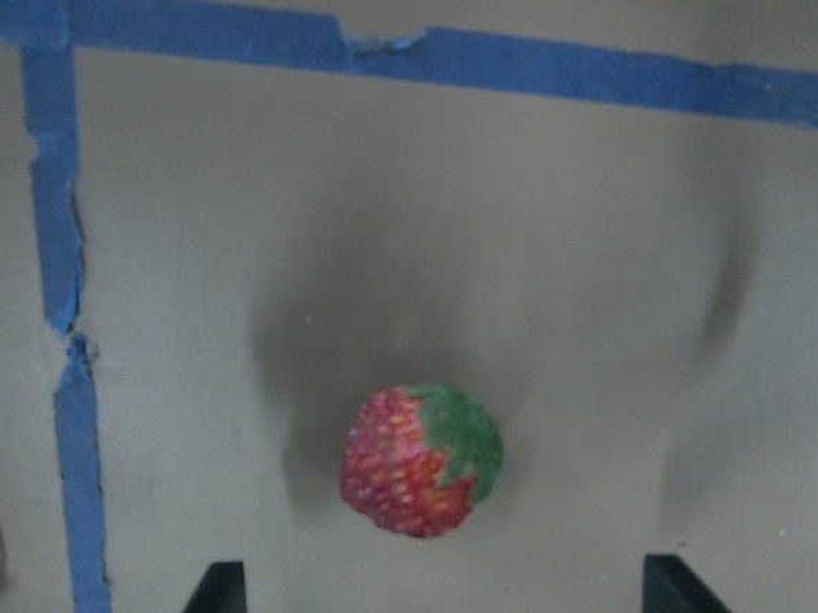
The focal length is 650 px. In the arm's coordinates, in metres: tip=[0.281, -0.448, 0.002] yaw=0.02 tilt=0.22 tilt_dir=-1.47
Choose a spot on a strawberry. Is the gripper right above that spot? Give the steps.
Strawberry: pixel (424, 455)
Going straight down, the gripper lands at: (438, 554)
Gap right in the image ≈ -0.005 m
Gap up in the image ≈ 0.045 m
Image right, in the arm's axes = (cos(yaw), sin(yaw)) = (cos(0.02), sin(0.02)) = (1.000, 0.020)
Image up, in the arm's axes = (-sin(yaw), cos(yaw)) = (-0.020, 1.000)
Move = gap right * image right + gap up * image up = -0.005 * (1.000, 0.020) + 0.045 * (-0.020, 1.000) = (-0.006, 0.045) m
Goal = tip + move = (0.281, -0.448) + (-0.006, 0.045) = (0.275, -0.403) m
Distance to move = sqrt((-0.006)^2 + 0.045^2) = 0.045 m
Lined up (within 0.02 m)? 0.045 >= 0.02, so no
